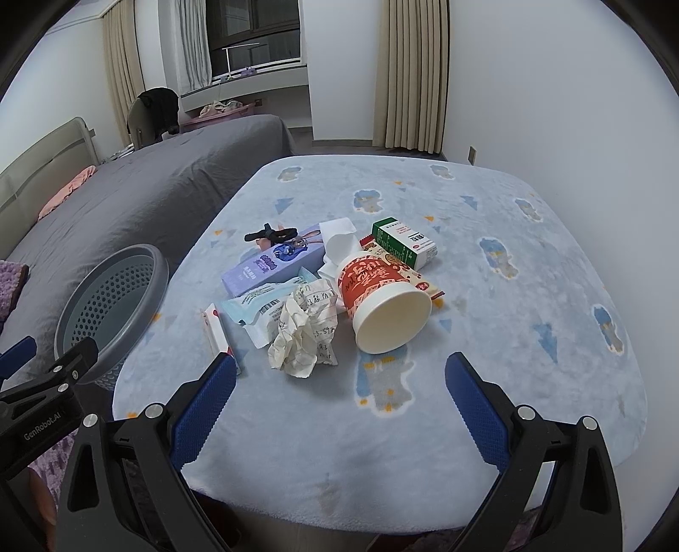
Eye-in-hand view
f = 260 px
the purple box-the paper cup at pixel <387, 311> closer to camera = The paper cup
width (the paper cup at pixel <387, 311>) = 61 mm
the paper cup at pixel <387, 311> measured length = 89 mm
